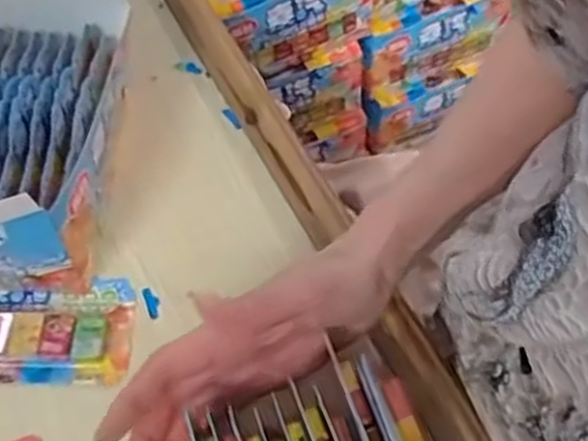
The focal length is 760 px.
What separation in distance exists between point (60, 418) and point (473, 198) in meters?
0.25

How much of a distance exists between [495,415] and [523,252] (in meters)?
0.12

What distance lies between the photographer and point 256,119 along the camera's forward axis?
1.636 feet

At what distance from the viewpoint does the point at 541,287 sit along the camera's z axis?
0.27 m

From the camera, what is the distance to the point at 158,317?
440mm

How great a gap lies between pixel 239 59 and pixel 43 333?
0.23 meters

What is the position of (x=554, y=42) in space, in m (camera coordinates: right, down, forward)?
(0.120, -0.082, 0.353)

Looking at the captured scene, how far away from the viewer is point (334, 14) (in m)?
0.65

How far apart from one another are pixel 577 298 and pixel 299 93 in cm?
48.3

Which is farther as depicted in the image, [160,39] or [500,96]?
[160,39]

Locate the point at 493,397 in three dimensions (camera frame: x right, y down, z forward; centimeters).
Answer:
(9.4, 8.3, 36.5)

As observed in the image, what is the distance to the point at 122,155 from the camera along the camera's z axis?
19.93 inches

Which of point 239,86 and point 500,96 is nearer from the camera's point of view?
point 500,96

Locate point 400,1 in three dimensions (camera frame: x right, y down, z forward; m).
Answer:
(0.099, -0.204, 0.707)

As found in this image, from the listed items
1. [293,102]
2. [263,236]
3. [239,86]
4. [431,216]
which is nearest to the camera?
[431,216]

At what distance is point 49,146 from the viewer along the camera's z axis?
1.370 feet

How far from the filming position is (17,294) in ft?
1.45

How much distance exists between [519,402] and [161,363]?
16.6cm

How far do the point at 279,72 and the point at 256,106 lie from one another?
7.14 inches

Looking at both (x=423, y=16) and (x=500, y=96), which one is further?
(x=423, y=16)

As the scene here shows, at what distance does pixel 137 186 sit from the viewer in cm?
49.4

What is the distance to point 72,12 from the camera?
1.496 ft

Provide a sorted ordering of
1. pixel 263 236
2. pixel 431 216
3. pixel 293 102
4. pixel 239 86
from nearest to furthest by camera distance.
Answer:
1. pixel 431 216
2. pixel 263 236
3. pixel 239 86
4. pixel 293 102
